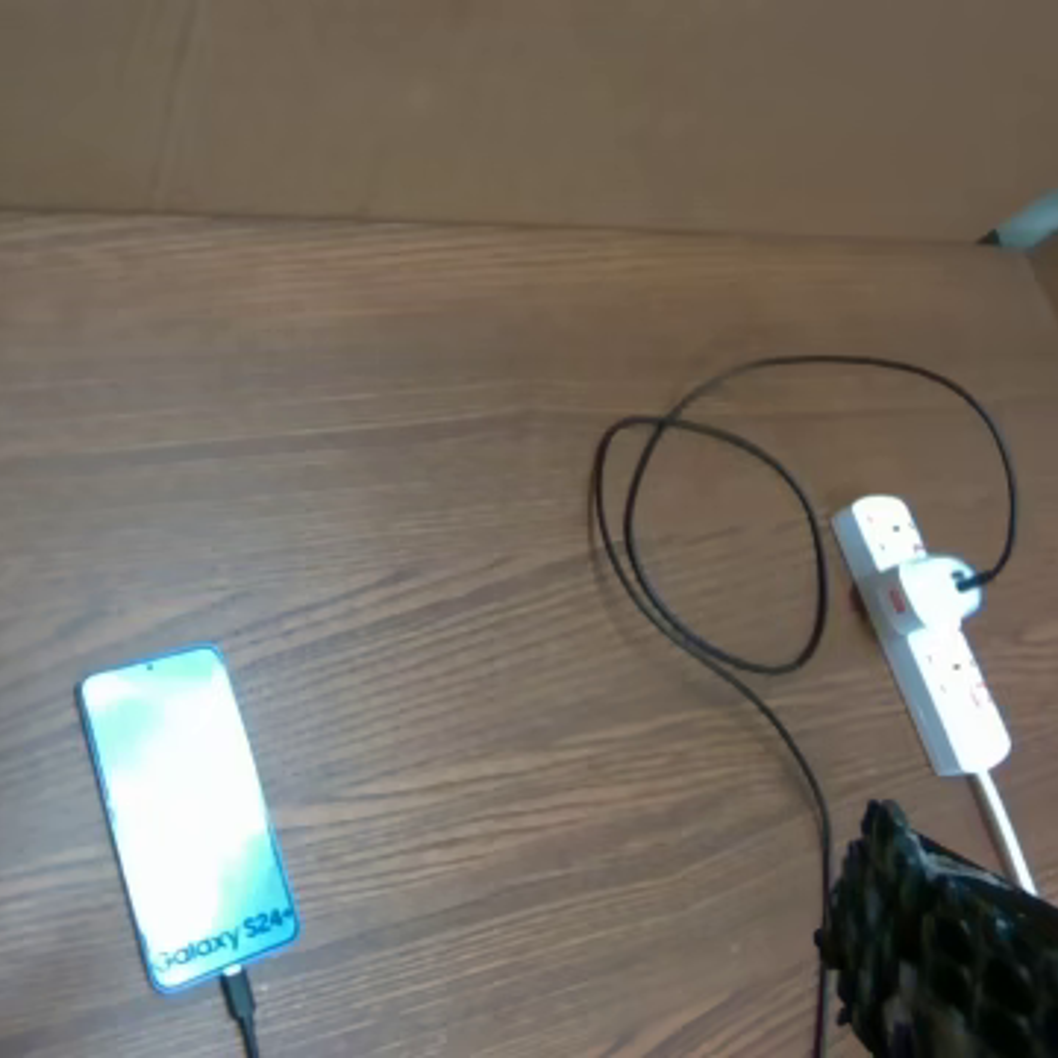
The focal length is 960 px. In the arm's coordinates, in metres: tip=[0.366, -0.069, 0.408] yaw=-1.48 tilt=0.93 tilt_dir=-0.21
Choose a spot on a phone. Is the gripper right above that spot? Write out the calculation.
Phone: pixel (186, 812)
Spot straight below the gripper: (70, 929)
Gap right in the image ≈ 0.048 m
Gap up in the image ≈ 0.055 m
Image right, in the arm's axes = (cos(yaw), sin(yaw)) = (cos(-1.48), sin(-1.48)) = (0.091, -0.996)
Image up, in the arm's axes = (-sin(yaw), cos(yaw)) = (0.996, 0.091)
Move = gap right × image right + gap up × image up = 0.048 × (0.091, -0.996) + 0.055 × (0.996, 0.091) = (0.059, -0.043) m
Goal = tip + move = (0.366, -0.069) + (0.059, -0.043) = (0.425, -0.112) m
Distance to move = √(0.059² + (-0.043)²) = 0.073 m
Lined up (within 0.02 m)? 0.073 ≥ 0.02, so no
